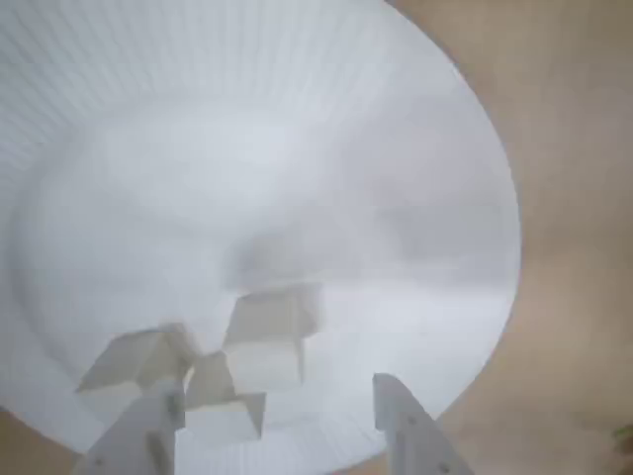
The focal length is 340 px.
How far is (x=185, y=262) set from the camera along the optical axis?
121 mm

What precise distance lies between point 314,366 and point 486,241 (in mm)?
81

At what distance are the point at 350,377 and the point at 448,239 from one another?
71 mm

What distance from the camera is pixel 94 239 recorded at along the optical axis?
4.57 inches

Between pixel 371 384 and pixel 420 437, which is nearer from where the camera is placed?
pixel 420 437

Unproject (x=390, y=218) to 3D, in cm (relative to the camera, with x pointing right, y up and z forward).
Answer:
(3.3, 1.4, 11.3)

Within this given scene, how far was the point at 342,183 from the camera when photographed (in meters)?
0.108

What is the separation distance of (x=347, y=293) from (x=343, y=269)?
0.010 m

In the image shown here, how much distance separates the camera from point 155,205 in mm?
111

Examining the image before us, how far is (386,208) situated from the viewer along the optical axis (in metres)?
0.111

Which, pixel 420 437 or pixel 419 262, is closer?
pixel 420 437

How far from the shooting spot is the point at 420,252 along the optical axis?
0.389 feet

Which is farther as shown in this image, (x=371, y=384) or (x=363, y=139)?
(x=371, y=384)

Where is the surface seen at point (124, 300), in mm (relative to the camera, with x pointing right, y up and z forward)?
(-62, -15, 128)

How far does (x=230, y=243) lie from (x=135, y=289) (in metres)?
0.041

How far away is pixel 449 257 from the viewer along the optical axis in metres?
0.119

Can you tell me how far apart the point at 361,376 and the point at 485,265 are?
0.219ft

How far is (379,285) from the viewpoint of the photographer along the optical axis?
12.6cm

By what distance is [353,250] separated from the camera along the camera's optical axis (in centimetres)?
11.9

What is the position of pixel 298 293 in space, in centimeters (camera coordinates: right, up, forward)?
(0.3, -1.3, 12.8)
